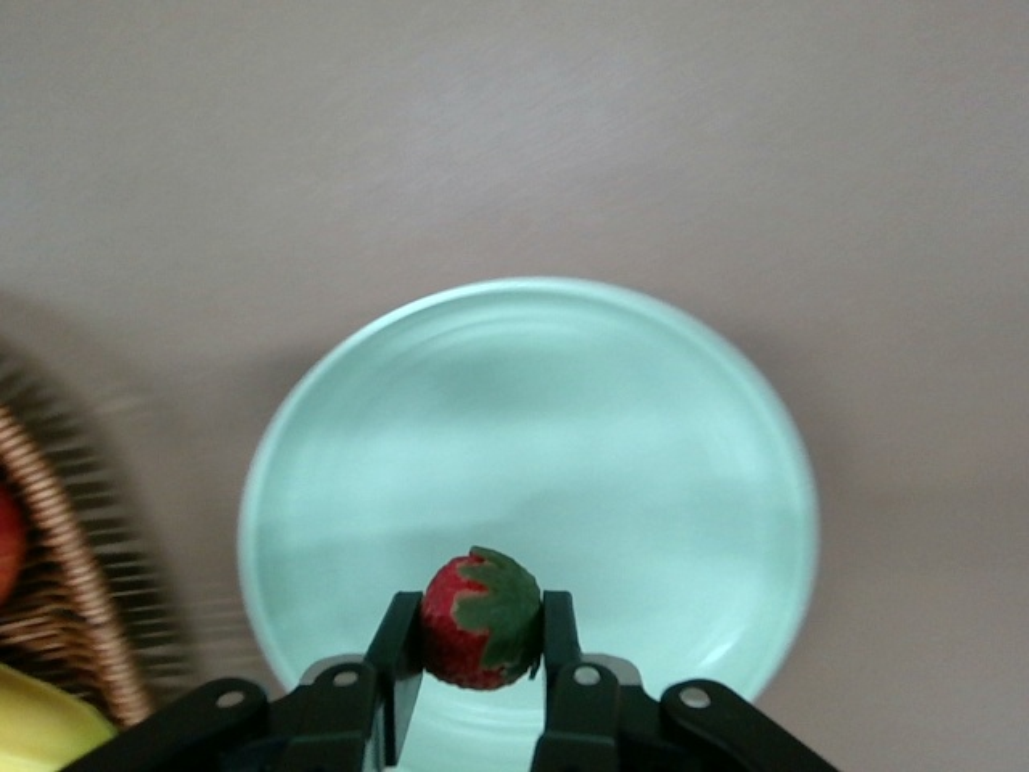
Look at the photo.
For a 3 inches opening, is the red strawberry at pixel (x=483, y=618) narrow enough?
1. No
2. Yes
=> 2. Yes
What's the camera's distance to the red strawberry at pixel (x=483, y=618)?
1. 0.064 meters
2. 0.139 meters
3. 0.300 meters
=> 2. 0.139 meters
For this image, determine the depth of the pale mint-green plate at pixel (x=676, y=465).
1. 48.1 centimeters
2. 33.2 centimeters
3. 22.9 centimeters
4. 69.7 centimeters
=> 3. 22.9 centimeters
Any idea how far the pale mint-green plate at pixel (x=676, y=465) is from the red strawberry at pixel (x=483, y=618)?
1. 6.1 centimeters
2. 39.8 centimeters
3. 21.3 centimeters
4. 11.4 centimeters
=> 4. 11.4 centimeters
